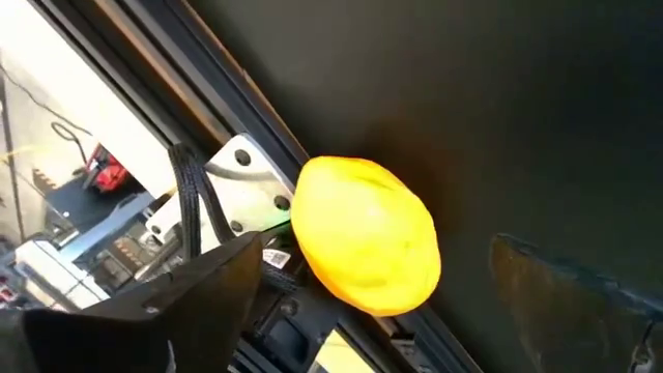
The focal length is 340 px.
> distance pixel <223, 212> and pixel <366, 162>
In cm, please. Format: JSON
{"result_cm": 8.4}
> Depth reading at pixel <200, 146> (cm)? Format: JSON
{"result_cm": 20.2}
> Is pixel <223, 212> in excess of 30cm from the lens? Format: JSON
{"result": false}
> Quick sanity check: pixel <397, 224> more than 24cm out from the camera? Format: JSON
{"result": false}
